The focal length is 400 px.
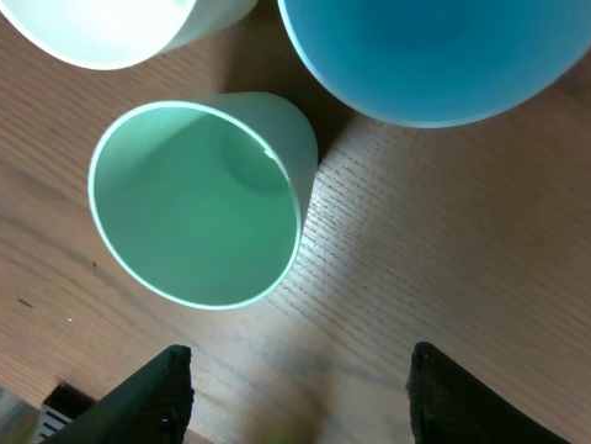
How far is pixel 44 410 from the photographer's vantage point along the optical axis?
0.346 m

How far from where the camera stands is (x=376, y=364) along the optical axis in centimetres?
25.3

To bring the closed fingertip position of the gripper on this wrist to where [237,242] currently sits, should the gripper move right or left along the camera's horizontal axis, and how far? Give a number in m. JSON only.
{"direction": "left", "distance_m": 0.024}

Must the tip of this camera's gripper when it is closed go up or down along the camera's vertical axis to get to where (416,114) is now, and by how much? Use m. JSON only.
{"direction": "up", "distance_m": 0.062}

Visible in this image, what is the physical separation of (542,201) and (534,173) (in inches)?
0.58

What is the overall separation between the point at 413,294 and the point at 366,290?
0.085 ft

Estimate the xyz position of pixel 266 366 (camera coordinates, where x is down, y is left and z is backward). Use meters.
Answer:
(0.101, 0.020, -0.277)

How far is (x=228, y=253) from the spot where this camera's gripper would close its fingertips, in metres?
0.085

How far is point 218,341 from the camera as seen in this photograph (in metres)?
0.277

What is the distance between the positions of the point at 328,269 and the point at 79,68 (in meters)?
0.175

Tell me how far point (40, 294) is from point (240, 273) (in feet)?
0.744

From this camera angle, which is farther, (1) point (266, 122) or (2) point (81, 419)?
(1) point (266, 122)

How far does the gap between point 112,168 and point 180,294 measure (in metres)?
0.051

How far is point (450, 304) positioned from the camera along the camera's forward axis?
0.726ft

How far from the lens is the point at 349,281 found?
0.231 meters

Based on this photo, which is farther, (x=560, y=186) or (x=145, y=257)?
(x=560, y=186)

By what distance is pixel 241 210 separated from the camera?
0.202 meters

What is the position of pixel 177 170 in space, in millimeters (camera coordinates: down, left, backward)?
(-22, 52, -176)

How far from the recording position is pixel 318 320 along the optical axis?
24.8 cm

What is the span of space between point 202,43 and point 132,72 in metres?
0.043

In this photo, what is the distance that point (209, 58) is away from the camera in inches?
7.60

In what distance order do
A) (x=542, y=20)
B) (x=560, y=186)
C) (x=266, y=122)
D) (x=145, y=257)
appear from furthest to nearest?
(x=560, y=186)
(x=145, y=257)
(x=266, y=122)
(x=542, y=20)

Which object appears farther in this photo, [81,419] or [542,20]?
[542,20]

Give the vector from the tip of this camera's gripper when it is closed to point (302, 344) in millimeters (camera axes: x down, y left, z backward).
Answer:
(46, -6, -165)

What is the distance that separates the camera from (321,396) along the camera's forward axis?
0.277 m

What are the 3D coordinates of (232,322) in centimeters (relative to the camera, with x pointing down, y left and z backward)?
(6.7, 4.2, -26.6)

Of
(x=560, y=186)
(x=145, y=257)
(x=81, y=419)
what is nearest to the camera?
(x=81, y=419)
